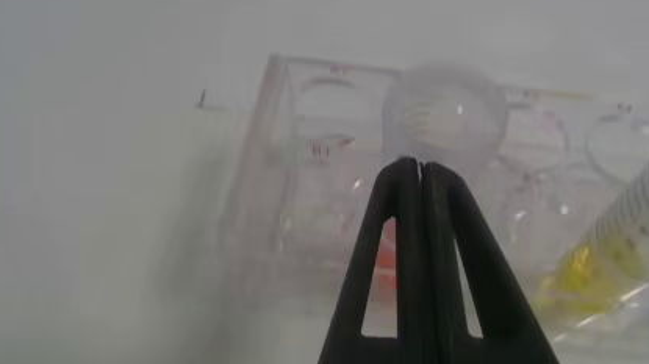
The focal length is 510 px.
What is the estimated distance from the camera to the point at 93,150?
0.911 feet

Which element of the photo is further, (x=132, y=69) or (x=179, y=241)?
(x=132, y=69)

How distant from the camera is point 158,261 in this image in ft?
0.801

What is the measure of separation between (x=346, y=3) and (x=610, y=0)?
0.545 ft

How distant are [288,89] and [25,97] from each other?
0.146m

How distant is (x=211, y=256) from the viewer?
0.243 metres

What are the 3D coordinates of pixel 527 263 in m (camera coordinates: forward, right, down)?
(0.212, 0.089, 0.035)

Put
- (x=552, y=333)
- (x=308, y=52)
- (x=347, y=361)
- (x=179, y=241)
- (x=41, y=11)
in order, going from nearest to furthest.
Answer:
(x=347, y=361) < (x=552, y=333) < (x=179, y=241) < (x=308, y=52) < (x=41, y=11)

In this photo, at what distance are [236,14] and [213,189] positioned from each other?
0.399 feet

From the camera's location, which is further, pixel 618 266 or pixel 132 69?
pixel 132 69

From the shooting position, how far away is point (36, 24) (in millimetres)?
327

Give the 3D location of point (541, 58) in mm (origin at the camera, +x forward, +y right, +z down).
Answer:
(285, 126, -72)

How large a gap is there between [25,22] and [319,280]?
9.74 inches

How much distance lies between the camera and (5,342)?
0.230m

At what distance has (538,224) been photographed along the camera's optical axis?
22.3 centimetres

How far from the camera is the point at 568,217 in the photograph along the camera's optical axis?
0.224 m

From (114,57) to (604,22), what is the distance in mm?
292

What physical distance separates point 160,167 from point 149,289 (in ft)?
0.214

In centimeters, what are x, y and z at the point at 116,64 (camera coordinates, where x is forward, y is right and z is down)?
(30.7, -11.8, -6.7)

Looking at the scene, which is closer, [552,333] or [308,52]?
[552,333]

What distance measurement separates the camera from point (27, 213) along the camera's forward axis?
0.860 ft

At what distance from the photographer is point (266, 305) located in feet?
0.742

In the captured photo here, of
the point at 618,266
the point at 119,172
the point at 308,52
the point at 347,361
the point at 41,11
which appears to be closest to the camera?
the point at 347,361
